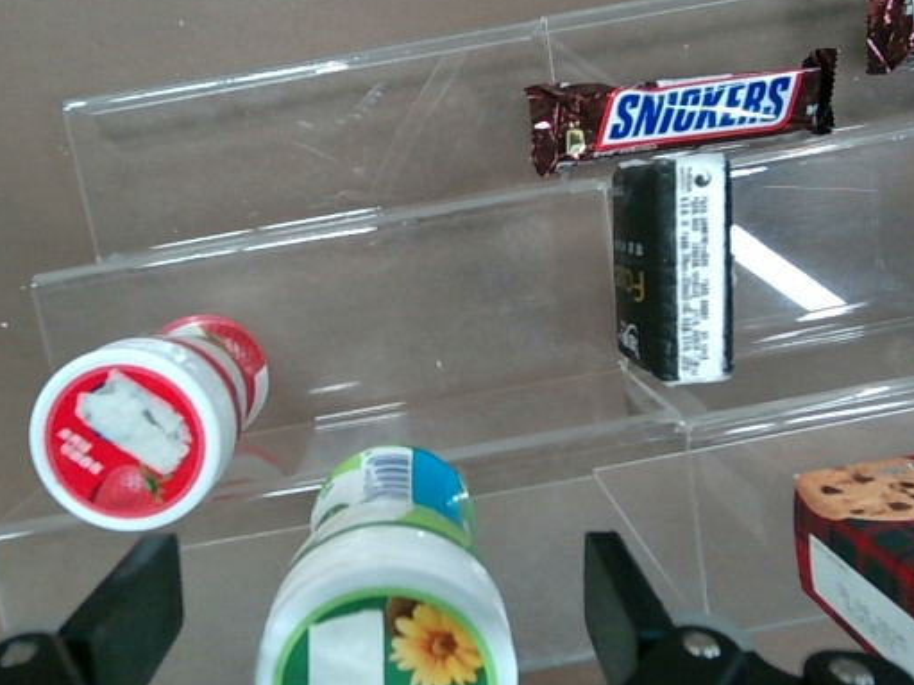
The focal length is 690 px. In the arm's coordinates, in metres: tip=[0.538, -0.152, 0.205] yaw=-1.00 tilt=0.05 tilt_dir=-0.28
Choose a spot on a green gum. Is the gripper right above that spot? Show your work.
Green gum: at (389, 634)
Going straight down, the gripper lands at: (385, 540)
Gap right in the image ≈ 0.001 m
Gap up in the image ≈ -0.011 m
Image right, in the arm's axes = (cos(yaw), sin(yaw)) = (cos(-1.00), sin(-1.00)) = (0.540, -0.841)
Image up, in the arm's axes = (-sin(yaw), cos(yaw)) = (0.841, 0.540)
Move = gap right × image right + gap up × image up = 0.001 × (0.540, -0.841) + (-0.011) × (0.841, 0.540) = (-0.009, -0.007) m
New position = tip + move = (0.538, -0.152) + (-0.009, -0.007) = (0.529, -0.159) m
Length of the move = √((-0.009)² + (-0.007)²) = 0.011 m
Lined up (within 0.02 m)? 0.011 < 0.02, so yes
